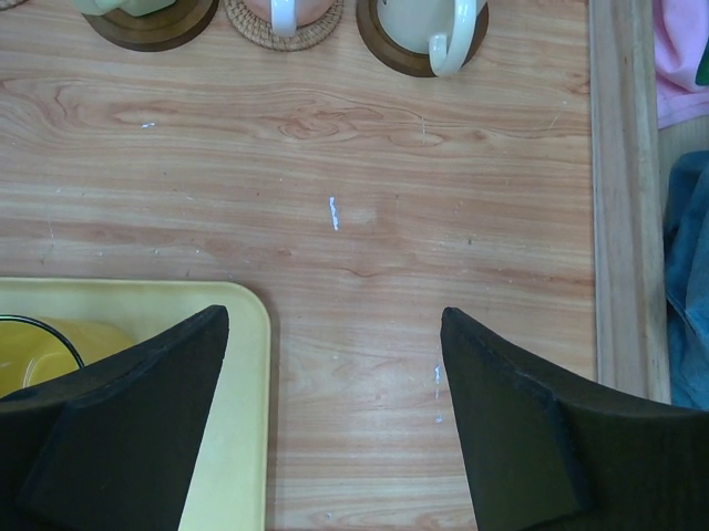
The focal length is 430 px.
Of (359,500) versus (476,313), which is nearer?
(359,500)

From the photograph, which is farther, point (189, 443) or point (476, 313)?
point (476, 313)

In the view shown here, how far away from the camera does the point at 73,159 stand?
31.6 cm

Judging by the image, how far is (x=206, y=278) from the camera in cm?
31.4

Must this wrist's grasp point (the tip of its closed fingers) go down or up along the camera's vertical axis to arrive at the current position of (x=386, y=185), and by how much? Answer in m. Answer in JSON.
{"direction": "up", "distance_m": 0.080}

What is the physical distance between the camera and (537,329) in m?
0.331

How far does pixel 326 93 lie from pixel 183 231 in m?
0.155

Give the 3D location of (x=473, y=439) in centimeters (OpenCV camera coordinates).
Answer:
(3.2, 4.6, 11.2)

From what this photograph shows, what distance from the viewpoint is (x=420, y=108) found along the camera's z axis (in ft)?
1.143

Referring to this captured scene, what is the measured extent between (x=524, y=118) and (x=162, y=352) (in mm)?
347

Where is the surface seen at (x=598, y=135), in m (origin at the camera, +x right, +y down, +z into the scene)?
(0.204, -0.105, 0.352)

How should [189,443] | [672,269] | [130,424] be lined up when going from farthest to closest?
1. [672,269]
2. [189,443]
3. [130,424]

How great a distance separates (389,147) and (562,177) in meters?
0.145

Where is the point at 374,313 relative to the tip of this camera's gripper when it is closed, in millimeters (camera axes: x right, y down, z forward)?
(24, 18, 172)

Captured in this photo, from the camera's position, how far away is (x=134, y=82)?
0.329 metres

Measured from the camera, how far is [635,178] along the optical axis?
0.304 m

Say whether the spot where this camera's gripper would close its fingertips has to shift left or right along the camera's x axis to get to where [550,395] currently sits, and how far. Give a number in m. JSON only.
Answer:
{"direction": "right", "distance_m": 0.041}

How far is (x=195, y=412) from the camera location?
11.9 cm

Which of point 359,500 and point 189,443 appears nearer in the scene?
point 189,443

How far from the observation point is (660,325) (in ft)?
0.929

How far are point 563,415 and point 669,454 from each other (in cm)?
1.9

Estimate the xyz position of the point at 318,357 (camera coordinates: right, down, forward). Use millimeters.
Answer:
(-24, 69, 312)

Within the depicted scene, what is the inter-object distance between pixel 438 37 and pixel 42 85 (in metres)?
0.300

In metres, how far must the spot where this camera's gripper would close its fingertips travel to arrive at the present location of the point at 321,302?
0.170

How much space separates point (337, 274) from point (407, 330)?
0.218ft

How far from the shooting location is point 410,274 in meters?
0.328

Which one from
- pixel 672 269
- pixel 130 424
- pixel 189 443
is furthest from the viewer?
pixel 672 269
